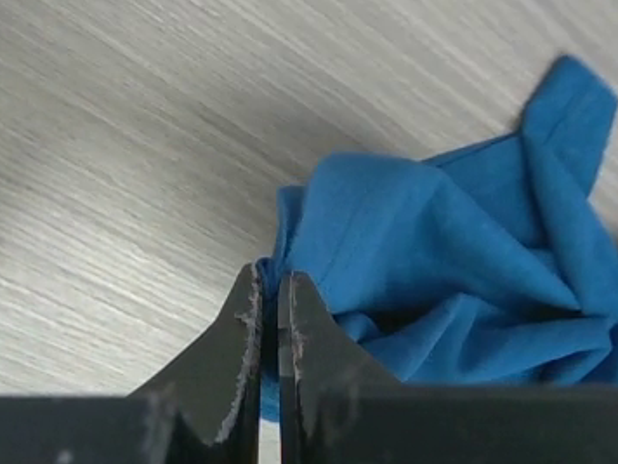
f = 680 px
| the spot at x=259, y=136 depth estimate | 0.32 m |
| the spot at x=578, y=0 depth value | 0.38 m |
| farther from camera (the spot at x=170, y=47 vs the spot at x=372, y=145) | The spot at x=372, y=145 |
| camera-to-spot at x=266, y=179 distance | 0.33 m |
